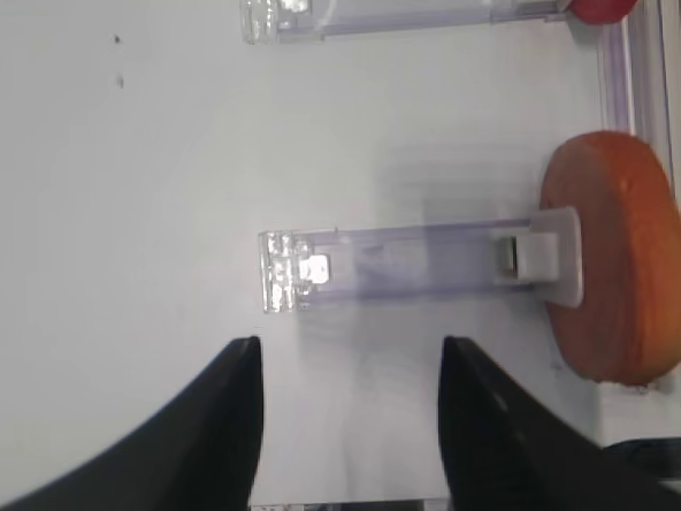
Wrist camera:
Let me know the depth of the point at <465, 108>.
1. 0.50 meters 2. 0.26 meters
Answer:
2.
How far from the camera would you say the point at <310, 65> is?
1. 0.14 meters 2. 0.26 meters
Answer:
2.
From where this photo was taken, how far away is the point at <541, 132>?
1. 0.86 meters 2. 0.47 meters 3. 0.14 meters 4. 0.26 meters
Answer:
4.
The point at <333, 321> — depth?
1. 0.27 meters 2. 1.05 meters 3. 0.53 meters 4. 0.14 meters
Answer:
1.
Say the depth of the point at <496, 318>.
1. 0.56 meters 2. 0.39 meters 3. 0.26 meters 4. 0.18 meters
Answer:
3.
What depth does the camera see the point at <185, 152> at?
1. 0.55 meters 2. 0.27 meters 3. 0.07 meters 4. 0.13 meters
Answer:
2.
Measure the point at <130, 341> to the point at <465, 108>, straight line.
1. 0.13 meters 2. 0.19 meters 3. 0.09 meters 4. 0.29 meters
Answer:
2.
